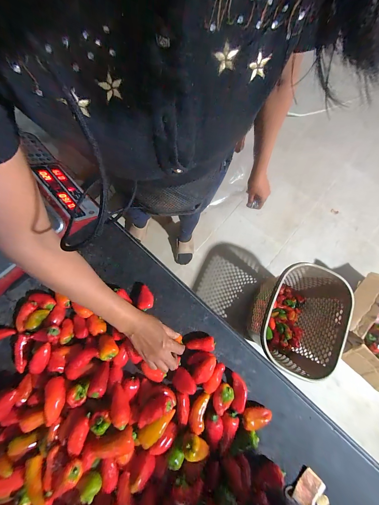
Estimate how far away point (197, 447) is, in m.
0.398
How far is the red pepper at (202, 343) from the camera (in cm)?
49.7
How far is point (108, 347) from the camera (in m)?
0.447
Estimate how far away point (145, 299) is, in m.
0.505
